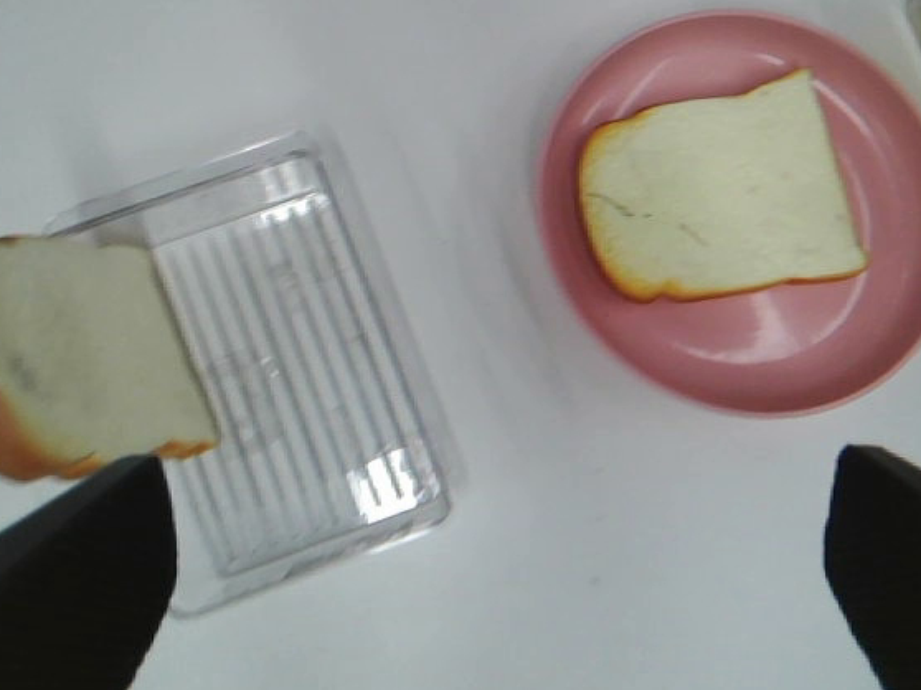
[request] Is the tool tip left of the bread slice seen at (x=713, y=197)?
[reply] yes
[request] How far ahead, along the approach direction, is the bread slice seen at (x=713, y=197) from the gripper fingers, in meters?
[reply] 0.30
